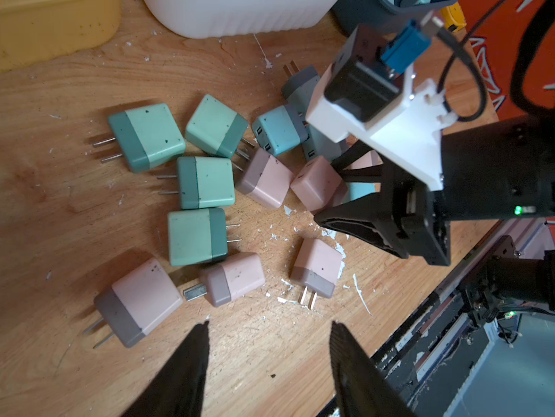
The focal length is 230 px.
(1) Which way, and how far, should the hand shift sideways to be centered on the yellow bin at [51, 22]? Tell me briefly.
Solution: Just about 14 cm to the left.
(2) Up or down in the image to point at the yellow bin at [51, 22]? Answer in a sentence.
Solution: I'd say up.
(3) What's the left-right and up-down distance between where the gripper is pointing and the mint green plug at [146, 131]? Answer in a sentence.
Solution: Correction is 9 cm to the left and 5 cm up.
(4) I need the approach-axis distance from the fingertips to the mint green plug at [146, 131]. Answer in a sentence.
Solution: The mint green plug at [146, 131] is 12 cm ahead.
